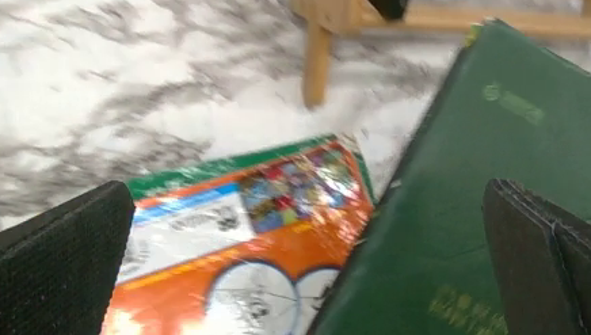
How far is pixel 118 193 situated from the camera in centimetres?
14.3

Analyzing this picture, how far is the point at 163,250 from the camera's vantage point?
265mm

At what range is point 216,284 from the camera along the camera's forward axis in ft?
0.86

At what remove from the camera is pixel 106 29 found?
483mm

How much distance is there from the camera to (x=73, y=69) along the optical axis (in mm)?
462

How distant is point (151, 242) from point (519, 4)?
0.53 meters

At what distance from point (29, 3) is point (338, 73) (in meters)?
0.26

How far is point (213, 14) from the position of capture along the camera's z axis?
0.52 meters

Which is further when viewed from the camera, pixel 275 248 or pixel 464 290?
pixel 275 248

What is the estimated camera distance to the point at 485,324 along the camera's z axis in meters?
0.21

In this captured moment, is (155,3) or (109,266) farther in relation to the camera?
(155,3)

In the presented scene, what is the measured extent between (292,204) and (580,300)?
19.0 cm

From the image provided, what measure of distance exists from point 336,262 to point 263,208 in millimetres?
42

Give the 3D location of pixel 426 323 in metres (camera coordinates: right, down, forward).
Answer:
(0.047, 0.055, 0.211)

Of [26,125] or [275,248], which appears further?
[26,125]

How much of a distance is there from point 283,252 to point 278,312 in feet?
0.09

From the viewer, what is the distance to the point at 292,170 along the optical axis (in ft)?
0.93

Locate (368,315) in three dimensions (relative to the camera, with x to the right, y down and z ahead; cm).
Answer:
(2.6, 5.2, 21.1)

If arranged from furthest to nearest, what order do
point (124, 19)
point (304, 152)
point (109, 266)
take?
point (124, 19), point (304, 152), point (109, 266)

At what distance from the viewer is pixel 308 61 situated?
1.608 feet

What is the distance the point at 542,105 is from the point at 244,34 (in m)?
0.35

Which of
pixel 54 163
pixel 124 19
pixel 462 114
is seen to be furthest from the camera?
pixel 124 19

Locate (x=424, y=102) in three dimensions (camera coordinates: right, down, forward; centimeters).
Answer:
(12.1, -6.1, 54.0)
